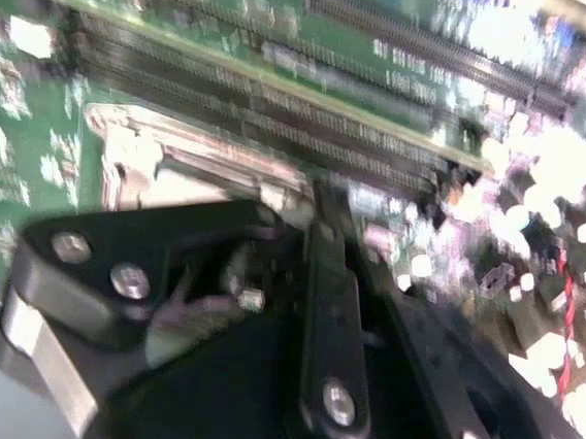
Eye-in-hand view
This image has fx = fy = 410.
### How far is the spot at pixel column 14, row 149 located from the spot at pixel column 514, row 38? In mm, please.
187

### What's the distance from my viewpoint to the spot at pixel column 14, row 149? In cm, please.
16.5

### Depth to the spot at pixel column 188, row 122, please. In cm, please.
14.8

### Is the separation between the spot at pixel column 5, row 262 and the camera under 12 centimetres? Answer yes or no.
No

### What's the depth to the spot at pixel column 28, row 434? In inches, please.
11.5

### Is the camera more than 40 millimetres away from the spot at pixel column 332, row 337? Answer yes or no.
Yes

